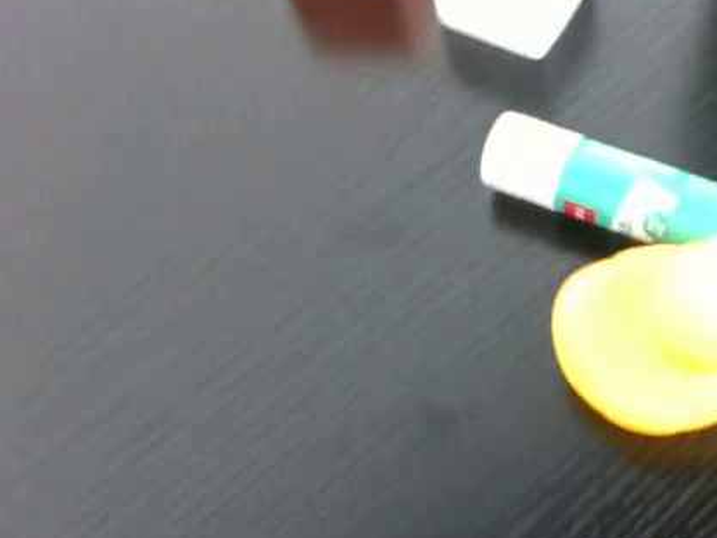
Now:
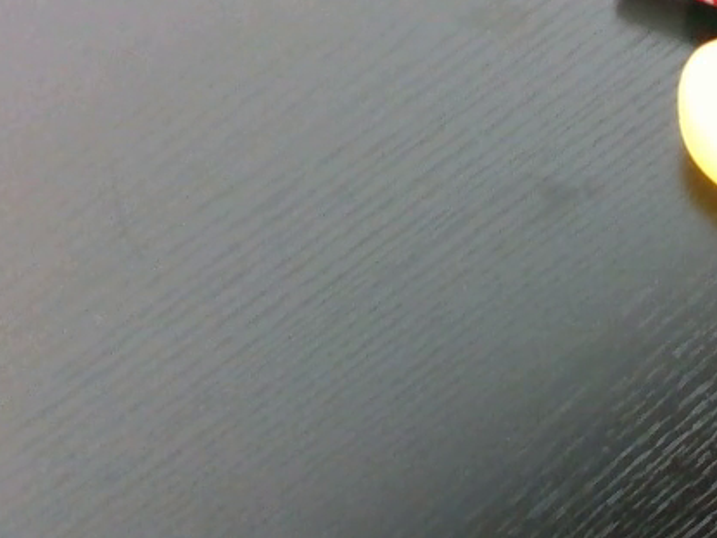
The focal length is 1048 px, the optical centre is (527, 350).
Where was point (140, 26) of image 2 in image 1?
[6, 243]
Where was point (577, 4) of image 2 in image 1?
[454, 217]
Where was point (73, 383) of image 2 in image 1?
out of view
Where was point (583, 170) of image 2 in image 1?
[464, 390]
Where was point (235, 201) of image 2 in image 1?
[105, 432]
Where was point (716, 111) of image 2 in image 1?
[590, 341]
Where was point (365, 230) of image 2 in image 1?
[242, 461]
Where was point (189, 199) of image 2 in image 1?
[55, 431]
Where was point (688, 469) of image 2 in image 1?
out of view
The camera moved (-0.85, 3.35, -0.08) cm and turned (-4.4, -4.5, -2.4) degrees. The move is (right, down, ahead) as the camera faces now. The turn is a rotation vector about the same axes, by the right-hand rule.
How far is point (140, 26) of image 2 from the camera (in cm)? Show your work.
In image 1: (6, 243)
Lens distortion: small
Without the rotation = (6, 243) rotated by (4.4, 4.5, 2.4) degrees = (106, 146)
Parallax in y = 146 − 26 = 120 px
Pixels from centre = 146 − 350 = -204 px
Depth = (focal length × move down − pixels from centre × move ahead) / parallax = (1048 × 3.35 − (-204) × (-0.08)) / 120 = (3510.8 − 16.32) / 120 = 3494.48 / 120 = 29.1 cm
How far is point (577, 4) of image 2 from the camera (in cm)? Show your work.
In image 1: (454, 217)
Lens distortion: small
Without the rotation = (454, 217) rotated by (4.4, 4.5, 2.4) degrees = (543, 133)
Parallax in y = 133 − 4 = 129 px
Pixels from centre = 133 − 350 = -217 px
Depth = (focal length × move down − pixels from centre × move ahead) / parallax = (1048 × 3.35 − (-217) × (-0.08)) / 129 = (3510.8 − 17.36) / 129 = 3493.44 / 129 = 27.1 cm
